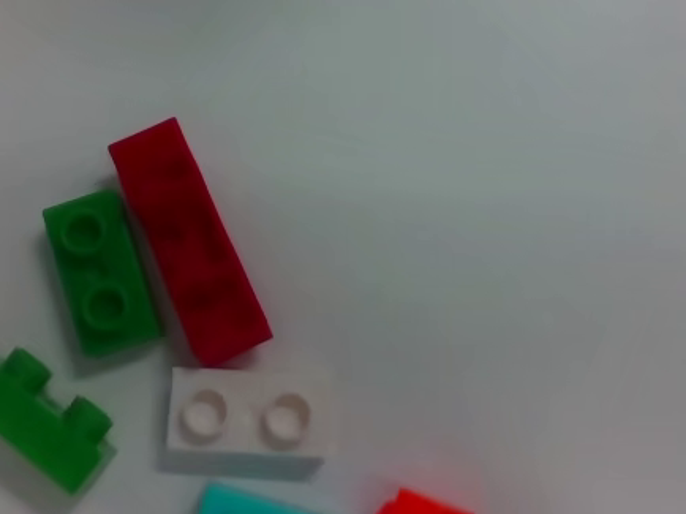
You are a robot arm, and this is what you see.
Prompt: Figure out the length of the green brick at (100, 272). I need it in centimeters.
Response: 3.0 cm, roughly.

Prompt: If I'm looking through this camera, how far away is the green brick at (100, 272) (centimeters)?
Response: Estimated at 18.5 cm.

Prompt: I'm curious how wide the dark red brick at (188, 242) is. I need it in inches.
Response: About 0.6 in, judging by the image.

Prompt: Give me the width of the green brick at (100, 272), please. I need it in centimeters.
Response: That'd be about 1.6 cm.

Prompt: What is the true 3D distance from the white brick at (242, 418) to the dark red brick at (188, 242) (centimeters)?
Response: Roughly 3.5 cm.

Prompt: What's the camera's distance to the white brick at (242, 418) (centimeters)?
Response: About 17.9 cm.

